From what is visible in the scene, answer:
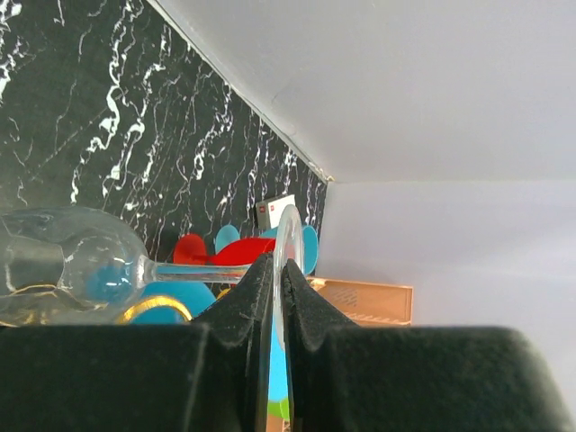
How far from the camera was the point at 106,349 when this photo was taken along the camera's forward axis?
0.106 feet

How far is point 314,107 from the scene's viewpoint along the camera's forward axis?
2.464 feet

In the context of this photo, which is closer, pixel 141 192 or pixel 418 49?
pixel 141 192

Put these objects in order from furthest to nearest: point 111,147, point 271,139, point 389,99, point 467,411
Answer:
point 271,139 > point 389,99 > point 111,147 > point 467,411

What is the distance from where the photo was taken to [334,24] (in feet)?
1.766

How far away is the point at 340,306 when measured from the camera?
35.85 inches

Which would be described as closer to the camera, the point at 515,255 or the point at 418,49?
the point at 418,49

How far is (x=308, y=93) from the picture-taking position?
70.8cm

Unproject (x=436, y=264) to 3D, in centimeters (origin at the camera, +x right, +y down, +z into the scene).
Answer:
(40.1, 11.9, 91.2)

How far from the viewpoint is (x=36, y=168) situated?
37.3 cm

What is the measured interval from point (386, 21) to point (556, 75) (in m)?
0.299

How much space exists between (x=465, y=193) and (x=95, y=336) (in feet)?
3.433

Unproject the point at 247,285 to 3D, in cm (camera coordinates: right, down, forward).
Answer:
(-1.0, 2.0, 10.6)

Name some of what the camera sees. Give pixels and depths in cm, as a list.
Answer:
- bowl (63, 265): 17.5 cm

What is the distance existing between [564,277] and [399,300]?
35.8 cm

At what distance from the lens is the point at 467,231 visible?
90.4cm

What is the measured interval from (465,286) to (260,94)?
0.663m

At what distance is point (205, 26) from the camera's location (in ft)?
1.860
